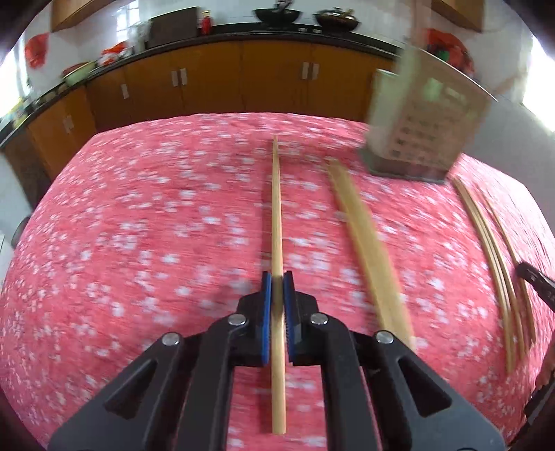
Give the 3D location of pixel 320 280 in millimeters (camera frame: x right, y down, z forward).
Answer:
(29, 35, 134)

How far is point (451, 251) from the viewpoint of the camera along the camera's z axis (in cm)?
15.1

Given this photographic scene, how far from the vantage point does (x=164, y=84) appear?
0.947m

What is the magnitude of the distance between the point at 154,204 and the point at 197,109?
1256 millimetres

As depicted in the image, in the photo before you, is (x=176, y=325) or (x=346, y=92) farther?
(x=346, y=92)

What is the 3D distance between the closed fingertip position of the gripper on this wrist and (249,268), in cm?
2.0

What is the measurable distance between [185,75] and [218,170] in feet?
3.951

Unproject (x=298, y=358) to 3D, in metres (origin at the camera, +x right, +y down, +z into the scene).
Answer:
(0.007, 0.045, 0.062)

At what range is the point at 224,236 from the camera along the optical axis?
5.98 inches

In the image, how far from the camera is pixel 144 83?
0.906m

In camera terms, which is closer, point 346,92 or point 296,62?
point 296,62

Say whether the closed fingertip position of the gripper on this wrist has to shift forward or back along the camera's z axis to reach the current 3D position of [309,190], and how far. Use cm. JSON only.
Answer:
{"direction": "forward", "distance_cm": 5.6}

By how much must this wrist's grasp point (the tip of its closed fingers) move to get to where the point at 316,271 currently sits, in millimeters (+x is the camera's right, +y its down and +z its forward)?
(26, -5, 8)

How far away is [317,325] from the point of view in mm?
69

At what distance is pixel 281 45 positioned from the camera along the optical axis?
2.802 ft

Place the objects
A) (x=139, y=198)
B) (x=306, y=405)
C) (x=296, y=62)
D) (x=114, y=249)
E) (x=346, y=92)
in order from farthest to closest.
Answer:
(x=346, y=92), (x=296, y=62), (x=139, y=198), (x=114, y=249), (x=306, y=405)

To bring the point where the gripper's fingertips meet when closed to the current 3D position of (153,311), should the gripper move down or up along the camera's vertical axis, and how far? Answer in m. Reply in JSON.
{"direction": "down", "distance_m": 0.019}

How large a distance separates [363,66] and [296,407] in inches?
57.04

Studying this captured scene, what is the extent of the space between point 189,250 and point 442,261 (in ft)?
0.685

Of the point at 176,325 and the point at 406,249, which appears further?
the point at 406,249

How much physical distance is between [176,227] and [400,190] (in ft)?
0.718

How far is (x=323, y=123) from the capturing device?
0.275 metres

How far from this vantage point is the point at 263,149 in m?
0.224

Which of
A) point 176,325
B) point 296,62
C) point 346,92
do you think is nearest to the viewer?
point 176,325

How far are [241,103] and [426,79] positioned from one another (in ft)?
4.078

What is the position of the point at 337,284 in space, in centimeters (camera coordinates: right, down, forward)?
(4.0, 3.8, 13.3)

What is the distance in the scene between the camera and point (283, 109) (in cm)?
118.6
